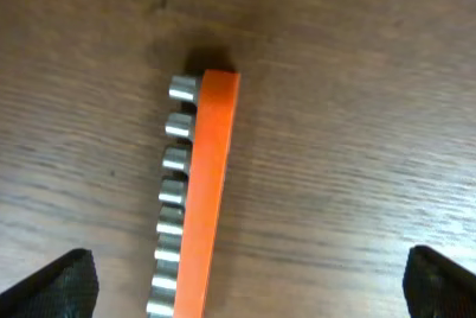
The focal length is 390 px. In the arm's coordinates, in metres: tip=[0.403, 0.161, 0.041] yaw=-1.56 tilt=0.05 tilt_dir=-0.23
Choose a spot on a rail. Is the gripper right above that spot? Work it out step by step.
Rail: at (199, 202)
Where the gripper would land: (249, 171)
Offset right in the picture ~ -0.016 m
Offset up in the picture ~ -0.001 m
Picture right, in the arm's axes = (cos(yaw), sin(yaw)) = (cos(-1.56), sin(-1.56)) = (0.011, -1.000)
Picture up, in the arm's axes = (-sin(yaw), cos(yaw)) = (1.000, 0.011)
Move = offset right * picture right + offset up * picture up = -0.016 * (0.011, -1.000) + (-0.001) * (1.000, 0.011) = (-0.001, 0.016) m
Target = tip + move = (0.403, 0.161) + (-0.001, 0.016) = (0.402, 0.177) m
Distance to move = sqrt((-0.001)**2 + 0.016**2) = 0.016 m
Lined up (within 0.02 m)? 0.016 < 0.02, so yes
